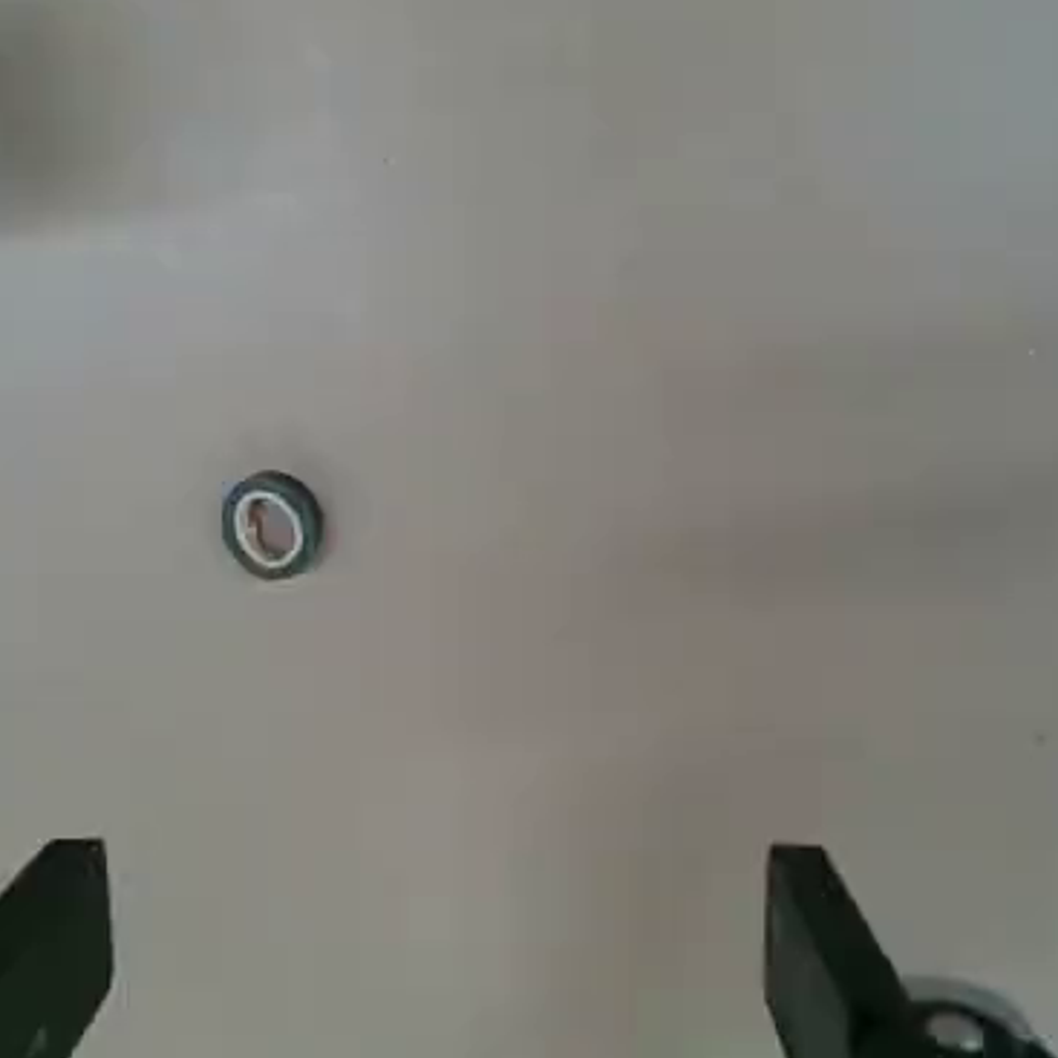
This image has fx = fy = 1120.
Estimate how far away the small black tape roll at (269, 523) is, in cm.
60.3
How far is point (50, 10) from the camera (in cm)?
54.9
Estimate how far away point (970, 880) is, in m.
0.63
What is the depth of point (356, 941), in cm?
65.1
